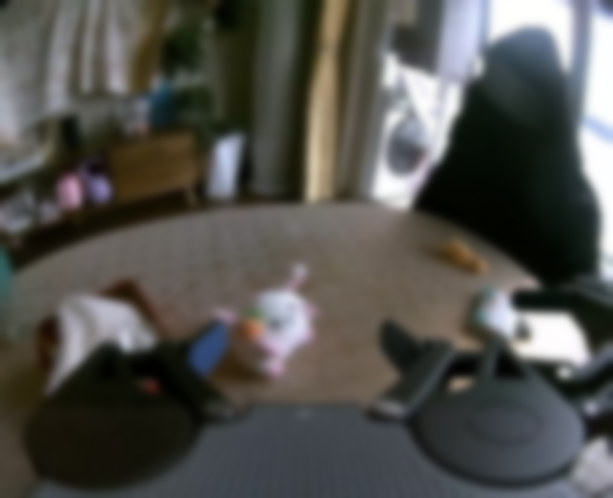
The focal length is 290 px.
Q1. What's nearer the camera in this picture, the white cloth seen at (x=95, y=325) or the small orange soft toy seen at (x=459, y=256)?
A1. white cloth

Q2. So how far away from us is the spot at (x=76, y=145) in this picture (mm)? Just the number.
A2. 1209

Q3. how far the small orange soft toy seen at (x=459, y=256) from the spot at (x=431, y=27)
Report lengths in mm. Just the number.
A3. 2191

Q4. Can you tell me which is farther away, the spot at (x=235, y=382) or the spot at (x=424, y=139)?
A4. spot at (x=424, y=139)

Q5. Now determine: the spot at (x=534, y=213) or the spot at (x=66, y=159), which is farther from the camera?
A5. spot at (x=66, y=159)

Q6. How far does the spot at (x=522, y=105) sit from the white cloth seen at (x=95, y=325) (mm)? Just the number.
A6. 1079

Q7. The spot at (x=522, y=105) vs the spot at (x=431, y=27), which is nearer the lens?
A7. spot at (x=522, y=105)

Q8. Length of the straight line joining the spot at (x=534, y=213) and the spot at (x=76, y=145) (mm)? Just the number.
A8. 2172

